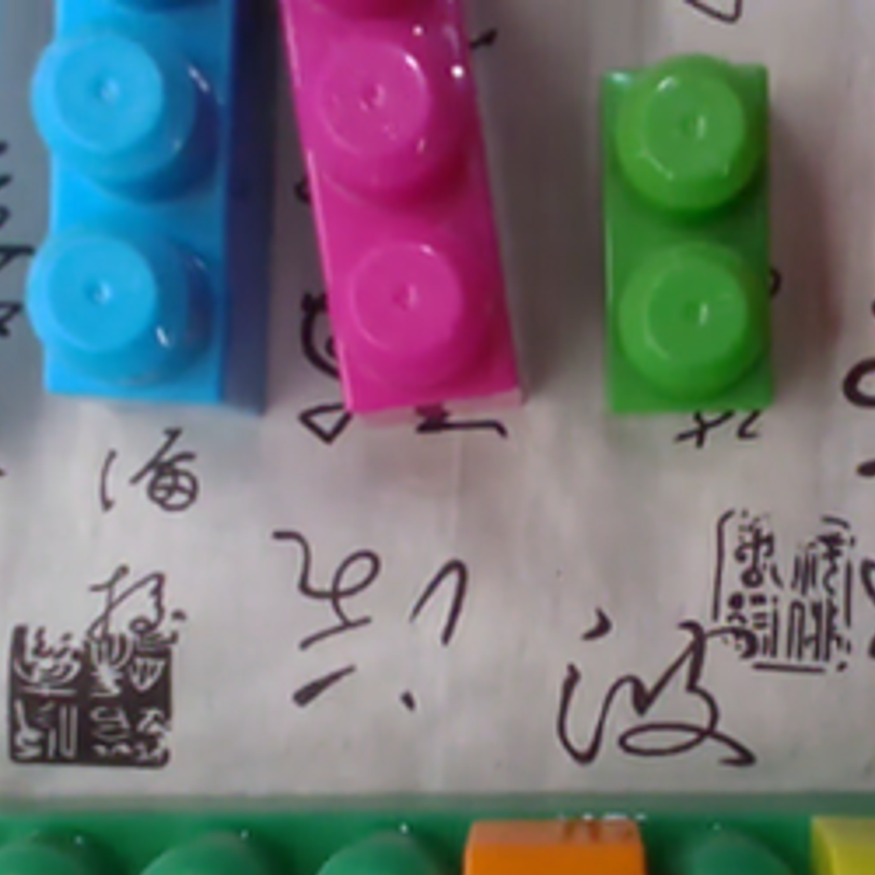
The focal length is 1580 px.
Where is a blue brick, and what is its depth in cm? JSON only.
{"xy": [152, 85], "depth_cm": 25.3}
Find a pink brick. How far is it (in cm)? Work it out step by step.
Location: (393, 120)
Edge pixels: (316, 214), (489, 186)
Size in the image = √((489 − 316)² + (214 − 186)²) = 175 px
Actual size ≈ 3.0 cm
Distance from the camera = focal length × actual size ÷ size in the image = 1580 × 3.0 ÷ 175 = 27.1 cm
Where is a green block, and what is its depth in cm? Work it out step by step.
Location: (680, 106)
Edge pixels: (607, 235), (768, 233)
Size in the image = √((768 − 607)² + (235 − 233)²) = 161 px
Actual size ≈ 2.9 cm
Distance from the camera = focal length × actual size ÷ size in the image = 1580 × 2.9 ÷ 161 = 28.5 cm
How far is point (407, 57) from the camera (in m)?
0.25
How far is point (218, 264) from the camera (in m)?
0.27
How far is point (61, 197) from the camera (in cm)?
27.1
